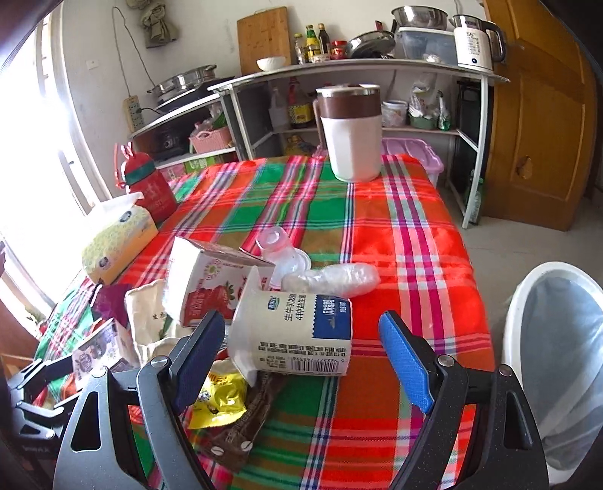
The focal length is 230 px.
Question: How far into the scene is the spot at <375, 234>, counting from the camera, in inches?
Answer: 8.9 inches

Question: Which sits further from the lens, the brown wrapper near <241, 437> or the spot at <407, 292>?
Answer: the spot at <407, 292>

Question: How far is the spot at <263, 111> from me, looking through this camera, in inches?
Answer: 40.6 inches

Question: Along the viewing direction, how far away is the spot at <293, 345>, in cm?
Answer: 11.0 centimeters

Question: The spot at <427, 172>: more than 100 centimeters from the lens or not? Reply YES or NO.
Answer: NO

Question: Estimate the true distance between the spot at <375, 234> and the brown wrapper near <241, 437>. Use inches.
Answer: 8.3 inches

